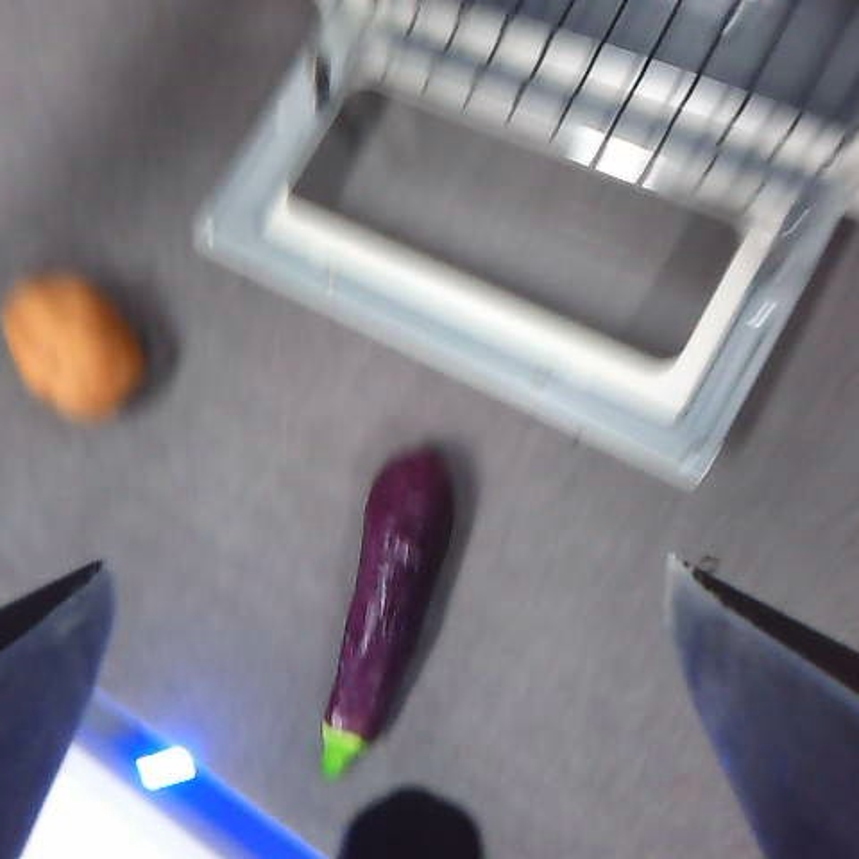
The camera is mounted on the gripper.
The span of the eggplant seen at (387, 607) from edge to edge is four centimetres.
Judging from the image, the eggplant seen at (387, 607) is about fifteen centimetres long.
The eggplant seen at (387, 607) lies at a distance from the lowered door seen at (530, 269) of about twenty centimetres.
